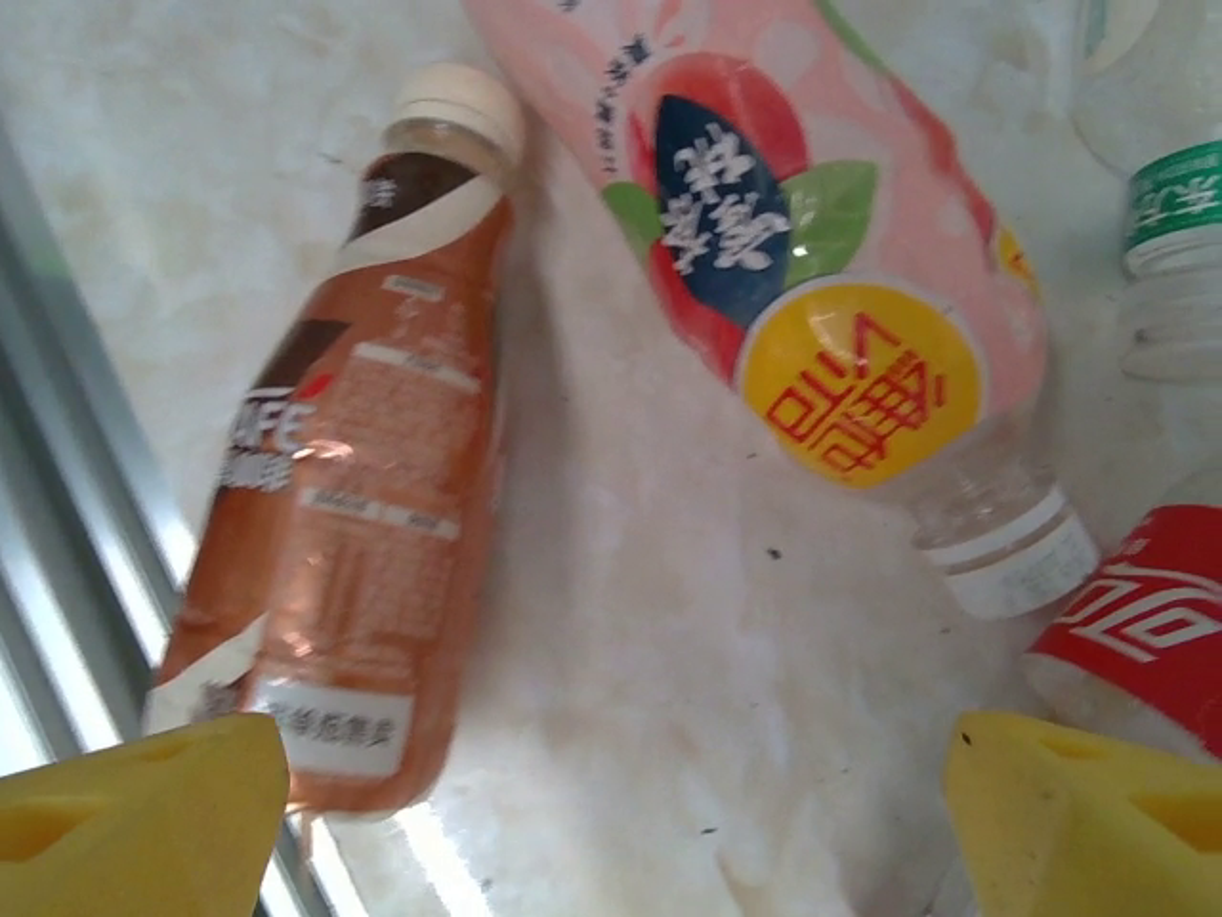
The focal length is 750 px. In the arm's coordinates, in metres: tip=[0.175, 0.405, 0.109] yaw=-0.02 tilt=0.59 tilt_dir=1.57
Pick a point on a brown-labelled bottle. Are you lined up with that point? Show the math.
Brown-labelled bottle: pixel (363, 554)
Spot straight below the gripper: (619, 659)
Error right in the image ≈ -0.047 m
Error up in the image ≈ 0.026 m
Image right, in the arm's axes = (cos(yaw), sin(yaw)) = (cos(-0.02), sin(-0.02)) = (1.000, -0.020)
Image up, in the arm's axes = (-sin(yaw), cos(yaw)) = (0.020, 1.000)
Move = error right * image right + error up * image up = -0.047 * (1.000, -0.020) + 0.026 * (0.020, 1.000) = (-0.046, 0.027) m
New position = tip + move = (0.175, 0.405) + (-0.046, 0.027) = (0.129, 0.432) m
Distance to move = sqrt((-0.046)^2 + 0.027^2) = 0.053 m
Lined up (within 0.02 m)? 0.053 >= 0.02, so no
